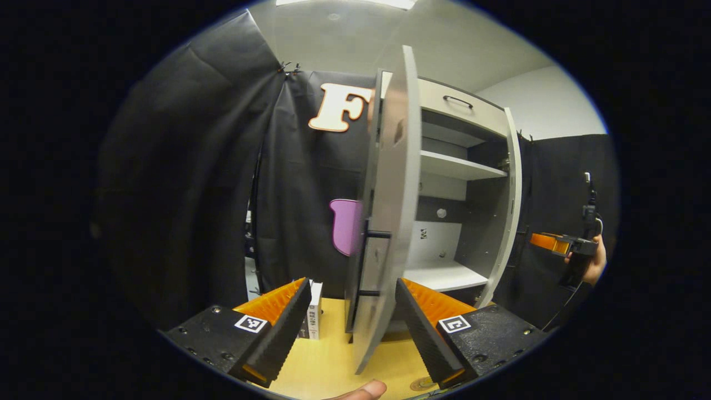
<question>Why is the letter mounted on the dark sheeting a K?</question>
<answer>The letter mounted on the dark sheeting is an F, not a K.</answer>
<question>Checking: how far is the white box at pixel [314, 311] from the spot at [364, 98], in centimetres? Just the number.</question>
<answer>99.2</answer>
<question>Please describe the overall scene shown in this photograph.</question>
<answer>A fisheye view shows two black and orange gripper jaws in front of a pale cabinet whose doors stand open, revealing mostly empty shelves. Dark sheeting covers the surrounding walls, with a decorative letter and a purple shape on it. Parts of a person's hands are visible at the bottom and right edges.</answer>
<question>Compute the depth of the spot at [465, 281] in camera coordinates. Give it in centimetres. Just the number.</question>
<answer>46.9</answer>
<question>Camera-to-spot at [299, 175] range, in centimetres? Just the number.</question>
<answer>72.1</answer>
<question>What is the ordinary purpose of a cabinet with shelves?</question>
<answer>It is normally used for storing and organising items.</answer>
